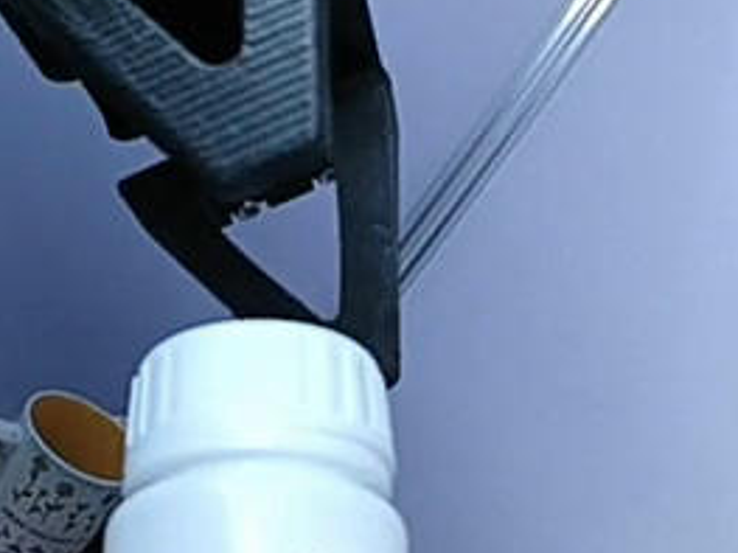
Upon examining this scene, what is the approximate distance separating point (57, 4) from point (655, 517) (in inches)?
27.46

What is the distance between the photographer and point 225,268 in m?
0.195

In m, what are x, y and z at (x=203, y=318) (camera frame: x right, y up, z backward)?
(-0.157, -0.040, -0.893)

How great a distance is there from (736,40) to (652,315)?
0.861 ft

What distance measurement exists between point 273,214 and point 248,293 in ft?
2.222

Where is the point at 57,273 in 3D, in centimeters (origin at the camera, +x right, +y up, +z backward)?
(-26.4, 0.3, -78.0)

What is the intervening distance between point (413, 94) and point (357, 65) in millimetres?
687

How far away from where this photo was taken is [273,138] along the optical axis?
0.110 meters

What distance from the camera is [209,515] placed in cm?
8.4

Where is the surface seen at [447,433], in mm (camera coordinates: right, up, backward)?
(74, -145, -876)

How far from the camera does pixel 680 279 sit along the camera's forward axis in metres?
0.775

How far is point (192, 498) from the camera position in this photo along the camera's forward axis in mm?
85

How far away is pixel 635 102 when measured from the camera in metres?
0.859

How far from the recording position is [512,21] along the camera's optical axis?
88.6cm

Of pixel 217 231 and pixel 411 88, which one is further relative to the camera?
pixel 411 88

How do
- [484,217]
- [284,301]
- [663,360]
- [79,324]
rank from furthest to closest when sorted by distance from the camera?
[484,217]
[79,324]
[663,360]
[284,301]

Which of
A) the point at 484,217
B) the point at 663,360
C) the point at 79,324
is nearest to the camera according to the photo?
the point at 663,360

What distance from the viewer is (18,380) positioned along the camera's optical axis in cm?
81.8

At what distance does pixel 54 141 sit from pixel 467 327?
1.368ft

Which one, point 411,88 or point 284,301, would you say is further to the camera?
point 411,88

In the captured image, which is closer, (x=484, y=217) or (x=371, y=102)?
(x=371, y=102)

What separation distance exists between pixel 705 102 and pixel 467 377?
13.11 inches

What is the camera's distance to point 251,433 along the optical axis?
0.088 m
